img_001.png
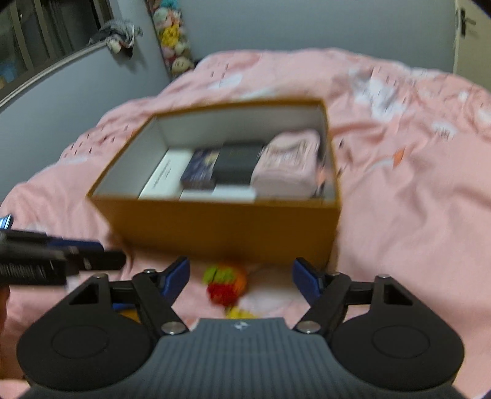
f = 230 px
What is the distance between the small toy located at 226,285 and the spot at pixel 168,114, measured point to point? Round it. 31 centimeters
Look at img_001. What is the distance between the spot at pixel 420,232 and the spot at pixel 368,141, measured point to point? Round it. 27 centimeters
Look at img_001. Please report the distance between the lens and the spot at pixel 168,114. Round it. 38 centimeters
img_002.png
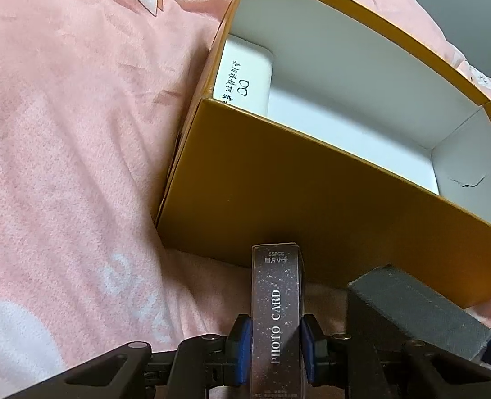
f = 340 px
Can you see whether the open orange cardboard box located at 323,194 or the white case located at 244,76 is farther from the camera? The white case
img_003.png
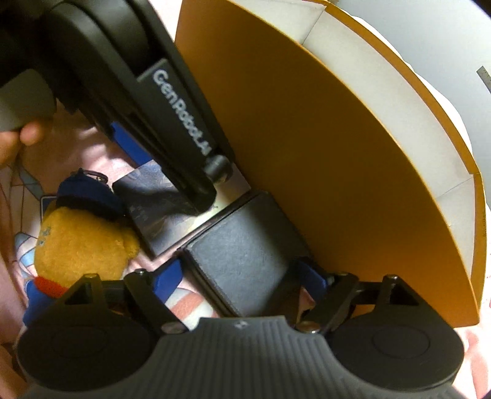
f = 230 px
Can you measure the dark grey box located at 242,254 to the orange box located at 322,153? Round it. 8 centimeters
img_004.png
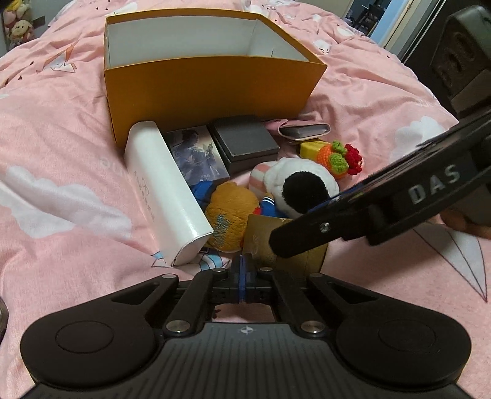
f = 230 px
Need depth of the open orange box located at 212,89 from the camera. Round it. 24 centimeters
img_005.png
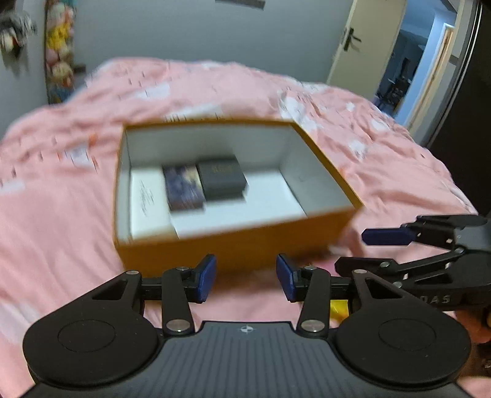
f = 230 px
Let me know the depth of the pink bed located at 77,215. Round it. 24 centimeters
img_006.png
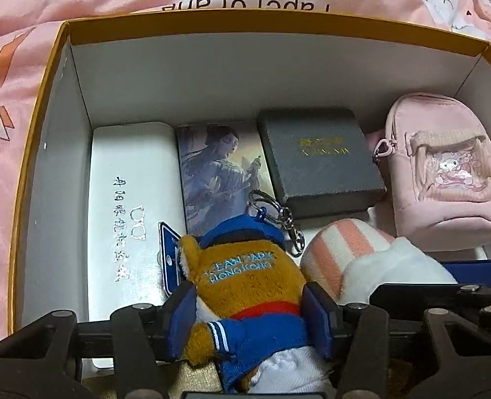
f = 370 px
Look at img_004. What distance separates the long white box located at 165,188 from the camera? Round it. 20 centimeters
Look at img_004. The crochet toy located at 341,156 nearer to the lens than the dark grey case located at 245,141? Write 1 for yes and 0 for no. 1
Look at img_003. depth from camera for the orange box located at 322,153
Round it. 11 centimeters
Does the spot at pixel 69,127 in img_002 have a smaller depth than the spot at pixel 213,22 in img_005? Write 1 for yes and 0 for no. 1
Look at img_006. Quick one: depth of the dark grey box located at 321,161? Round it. 24 centimeters
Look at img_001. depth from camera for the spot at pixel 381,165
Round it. 24 centimeters
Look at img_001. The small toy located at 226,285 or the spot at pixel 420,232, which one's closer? The spot at pixel 420,232
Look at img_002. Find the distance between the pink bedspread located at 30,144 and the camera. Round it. 12 centimeters
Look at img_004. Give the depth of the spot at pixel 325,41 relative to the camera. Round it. 58 centimeters
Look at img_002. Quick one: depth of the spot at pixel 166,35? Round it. 26 centimeters
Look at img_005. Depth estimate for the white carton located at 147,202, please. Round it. 31 centimeters
